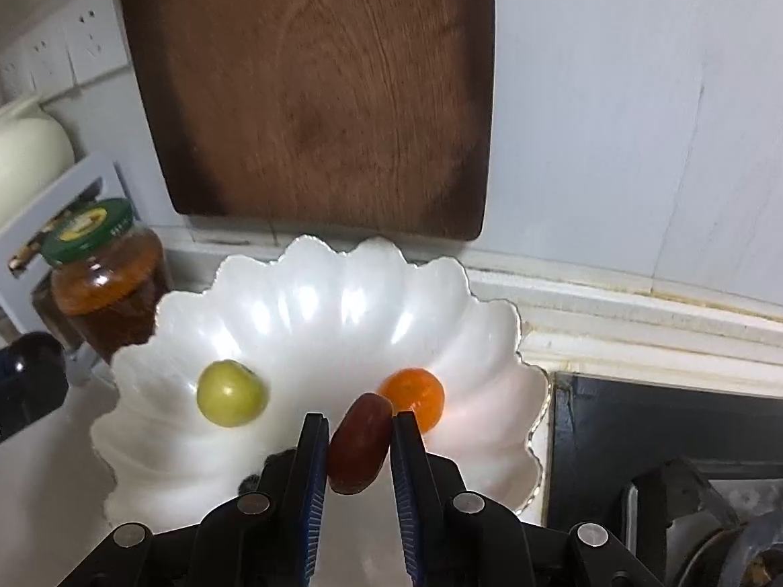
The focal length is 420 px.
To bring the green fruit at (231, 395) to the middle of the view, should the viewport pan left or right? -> Left
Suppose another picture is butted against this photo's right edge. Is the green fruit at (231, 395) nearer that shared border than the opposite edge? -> No
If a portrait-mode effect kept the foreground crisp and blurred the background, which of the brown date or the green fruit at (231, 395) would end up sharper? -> The brown date
